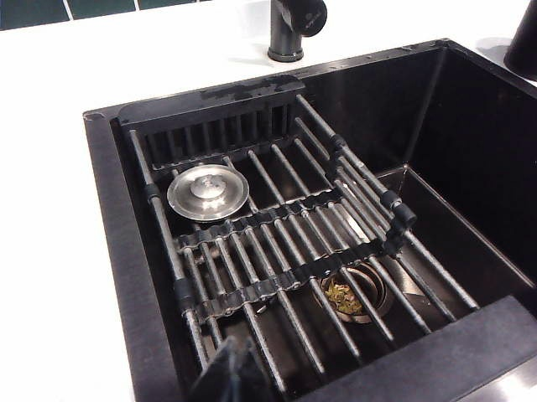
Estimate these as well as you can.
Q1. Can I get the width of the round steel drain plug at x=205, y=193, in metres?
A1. The width of the round steel drain plug at x=205, y=193 is 0.09 m.

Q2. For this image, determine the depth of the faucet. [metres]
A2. The camera sees the faucet at a depth of 0.42 m.

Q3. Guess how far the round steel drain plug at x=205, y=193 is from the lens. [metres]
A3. From the lens, the round steel drain plug at x=205, y=193 is about 0.40 m away.

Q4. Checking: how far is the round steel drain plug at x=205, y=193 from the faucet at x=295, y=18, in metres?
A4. In the real scene, the round steel drain plug at x=205, y=193 and the faucet at x=295, y=18 are separated by 0.21 m, point to point.

